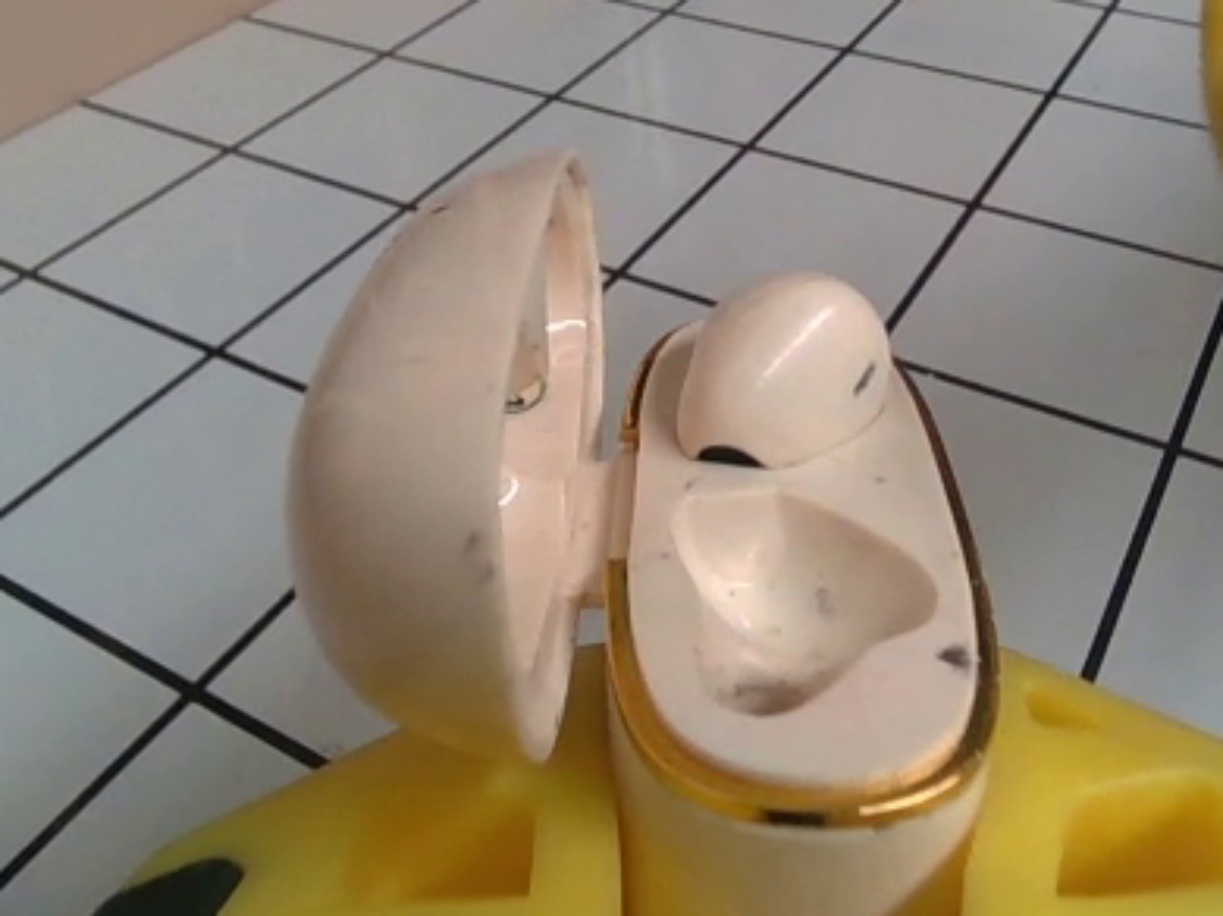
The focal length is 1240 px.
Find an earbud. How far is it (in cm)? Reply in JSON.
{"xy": [794, 365], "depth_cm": 8.6}
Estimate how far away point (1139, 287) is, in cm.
44.0
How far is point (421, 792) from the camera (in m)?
0.070
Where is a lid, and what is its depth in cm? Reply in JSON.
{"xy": [446, 490], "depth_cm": 5.8}
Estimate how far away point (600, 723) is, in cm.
7.5
